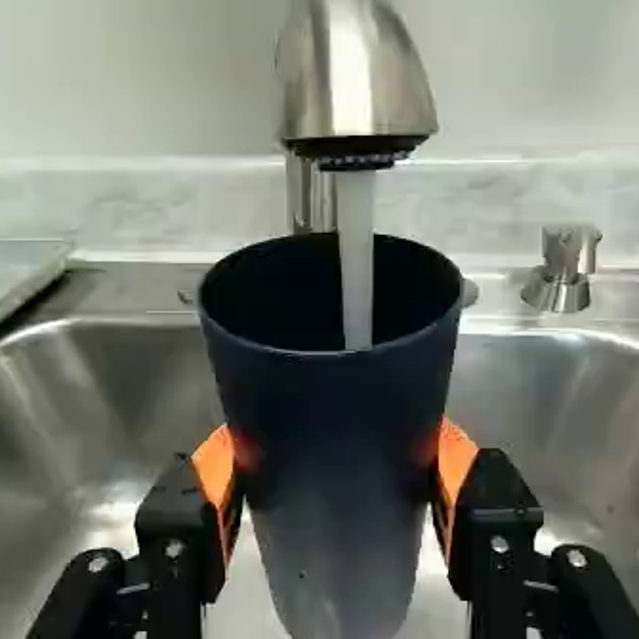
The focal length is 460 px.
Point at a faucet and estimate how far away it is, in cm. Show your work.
Position in the image: (557, 287)
Edges: (553, 311), (567, 225)
Apparent span = sqrt((567 - 553)^2 + (311 - 225)^2) = 87 px
True span: about 6.8 cm
Distance = focal length * true span / apparent span = 460 * 6.8 / 87 = 36.0 cm
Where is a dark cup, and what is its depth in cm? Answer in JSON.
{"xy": [269, 325], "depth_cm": 16.9}
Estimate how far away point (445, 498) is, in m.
0.14
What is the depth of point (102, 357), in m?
0.41
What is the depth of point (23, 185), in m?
0.47
